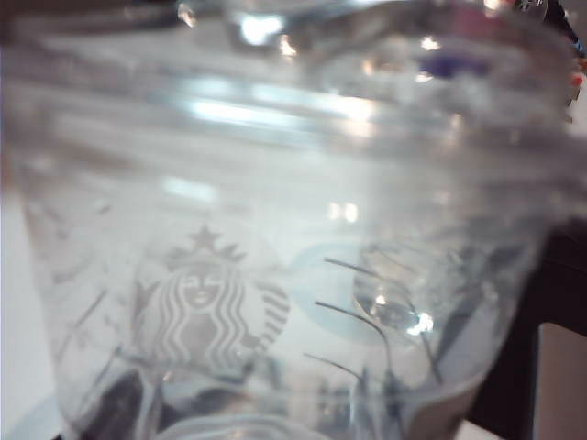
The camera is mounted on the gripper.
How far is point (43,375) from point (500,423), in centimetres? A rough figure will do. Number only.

21

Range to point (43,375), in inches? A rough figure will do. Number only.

7

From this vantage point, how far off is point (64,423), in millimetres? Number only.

168

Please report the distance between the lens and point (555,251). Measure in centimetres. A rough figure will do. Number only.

35

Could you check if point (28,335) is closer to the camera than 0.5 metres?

yes

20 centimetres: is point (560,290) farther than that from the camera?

yes

